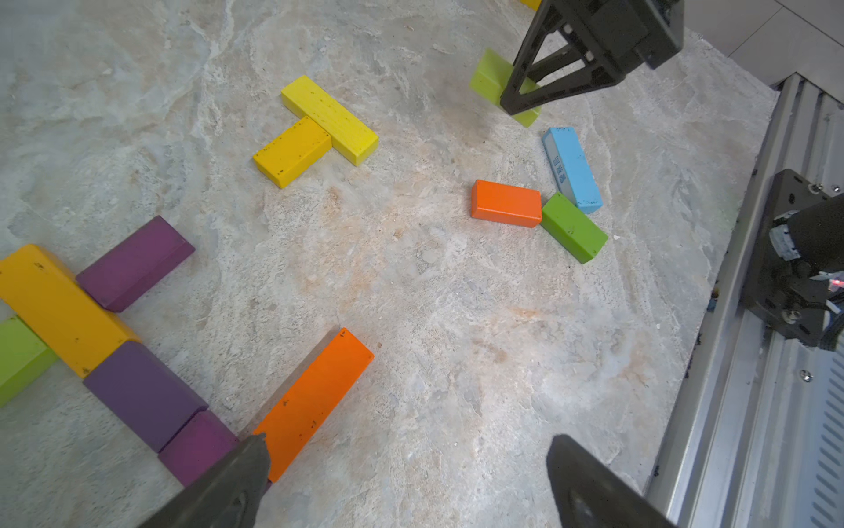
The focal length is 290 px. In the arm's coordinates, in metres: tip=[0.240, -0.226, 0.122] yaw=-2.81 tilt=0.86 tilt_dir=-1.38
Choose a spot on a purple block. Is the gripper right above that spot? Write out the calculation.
Purple block: pixel (145, 257)
Where the gripper would land: (384, 423)
Error right in the image ≈ -0.158 m
Error up in the image ≈ 0.092 m
Image right, in the arm's axes = (cos(yaw), sin(yaw)) = (cos(-2.81), sin(-2.81)) = (-0.946, -0.326)
Image up, in the arm's axes = (-sin(yaw), cos(yaw)) = (0.326, -0.946)
Move = error right * image right + error up * image up = -0.158 * (-0.946, -0.326) + 0.092 * (0.326, -0.946) = (0.179, -0.036) m
New position = tip + move = (0.240, -0.226) + (0.179, -0.036) = (0.419, -0.262) m
Distance to move = sqrt(0.179^2 + (-0.036)^2) = 0.183 m
Lined up (within 0.02 m)? 0.183 >= 0.02, so no
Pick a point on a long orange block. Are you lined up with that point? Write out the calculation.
Long orange block: pixel (321, 387)
Where the gripper would land: (384, 423)
Error right in the image ≈ -0.041 m
Error up in the image ≈ 0.019 m
Image right, in the arm's axes = (cos(yaw), sin(yaw)) = (cos(-2.81), sin(-2.81)) = (-0.946, -0.326)
Image up, in the arm's axes = (-sin(yaw), cos(yaw)) = (0.326, -0.946)
Move = error right * image right + error up * image up = -0.041 * (-0.946, -0.326) + 0.019 * (0.326, -0.946) = (0.045, -0.005) m
New position = tip + move = (0.240, -0.226) + (0.045, -0.005) = (0.285, -0.231) m
Distance to move = sqrt(0.045^2 + (-0.005)^2) = 0.045 m
Lined up (within 0.02 m)? 0.045 >= 0.02, so no
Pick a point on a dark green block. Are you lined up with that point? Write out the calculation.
Dark green block: pixel (569, 226)
Where the gripper would land: (384, 423)
Error right in the image ≈ 0.156 m
Error up in the image ≈ 0.144 m
Image right, in the arm's axes = (cos(yaw), sin(yaw)) = (cos(-2.81), sin(-2.81)) = (-0.946, -0.326)
Image up, in the arm's axes = (-sin(yaw), cos(yaw)) = (0.326, -0.946)
Move = error right * image right + error up * image up = 0.156 * (-0.946, -0.326) + 0.144 * (0.326, -0.946) = (-0.101, -0.187) m
New position = tip + move = (0.240, -0.226) + (-0.101, -0.187) = (0.139, -0.413) m
Distance to move = sqrt((-0.101)^2 + (-0.187)^2) = 0.213 m
Lined up (within 0.02 m)? 0.213 >= 0.02, so no
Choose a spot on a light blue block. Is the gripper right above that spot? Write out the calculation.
Light blue block: pixel (567, 158)
Where the gripper would land: (384, 423)
Error right in the image ≈ 0.167 m
Error up in the image ≈ 0.213 m
Image right, in the arm's axes = (cos(yaw), sin(yaw)) = (cos(-2.81), sin(-2.81)) = (-0.946, -0.326)
Image up, in the arm's axes = (-sin(yaw), cos(yaw)) = (0.326, -0.946)
Move = error right * image right + error up * image up = 0.167 * (-0.946, -0.326) + 0.213 * (0.326, -0.946) = (-0.089, -0.256) m
New position = tip + move = (0.240, -0.226) + (-0.089, -0.256) = (0.151, -0.482) m
Distance to move = sqrt((-0.089)^2 + (-0.256)^2) = 0.271 m
Lined up (within 0.02 m)? 0.271 >= 0.02, so no
